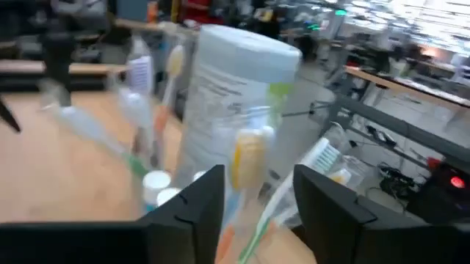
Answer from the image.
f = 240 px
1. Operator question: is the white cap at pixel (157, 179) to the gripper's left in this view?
yes
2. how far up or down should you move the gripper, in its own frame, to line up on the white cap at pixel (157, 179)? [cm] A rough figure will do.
5 cm down
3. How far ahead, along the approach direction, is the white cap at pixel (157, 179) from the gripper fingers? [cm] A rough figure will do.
8 cm
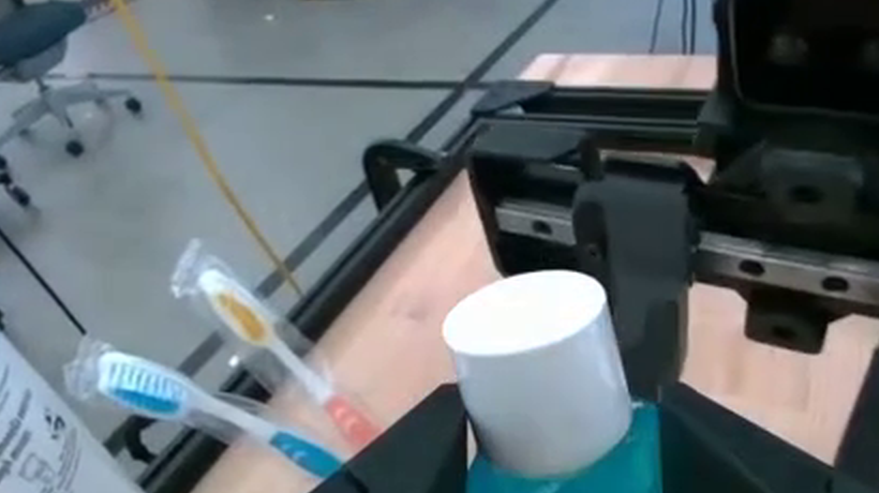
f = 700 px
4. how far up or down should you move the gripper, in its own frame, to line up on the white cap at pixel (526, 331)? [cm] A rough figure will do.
2 cm up
